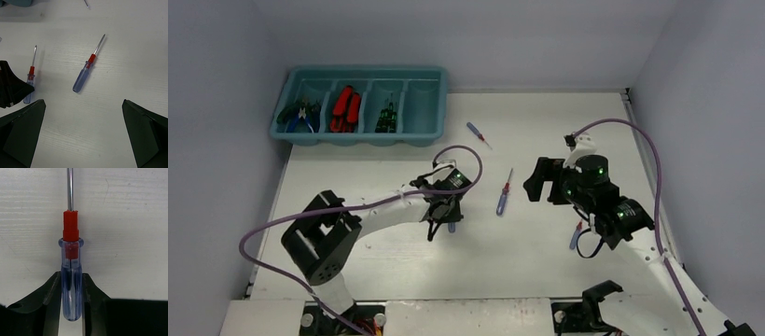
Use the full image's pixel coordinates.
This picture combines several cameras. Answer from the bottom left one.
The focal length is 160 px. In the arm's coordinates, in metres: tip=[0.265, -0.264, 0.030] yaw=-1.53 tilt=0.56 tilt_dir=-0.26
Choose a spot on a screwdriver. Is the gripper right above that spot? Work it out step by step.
Screwdriver: at (70, 250)
Spot straight below the gripper: (71, 276)
Error right in the picture ≈ -0.001 m
Error up in the picture ≈ 0.029 m
Picture right, in the arm's axes = (cos(yaw), sin(yaw)) = (cos(-1.53), sin(-1.53)) = (0.041, -0.999)
Picture up, in the arm's axes = (-sin(yaw), cos(yaw)) = (0.999, 0.041)
Move = error right × picture right + error up × picture up = -0.001 × (0.041, -0.999) + 0.029 × (0.999, 0.041) = (0.029, 0.002) m
New position = tip + move = (0.265, -0.264) + (0.029, 0.002) = (0.294, -0.262) m
Length of the move = √(0.029² + 0.002²) = 0.029 m
Lined up (within 0.02 m)? 0.029 ≥ 0.02, so no
